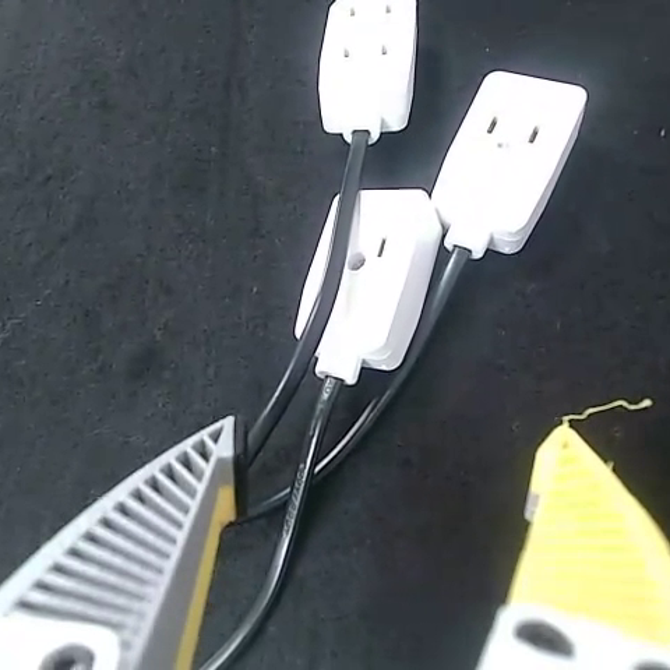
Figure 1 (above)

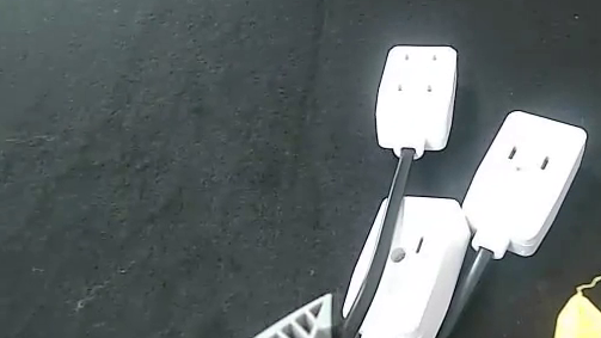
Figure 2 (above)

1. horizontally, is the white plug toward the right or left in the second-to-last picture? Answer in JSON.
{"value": "right"}
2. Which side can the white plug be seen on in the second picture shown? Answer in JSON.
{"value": "right"}
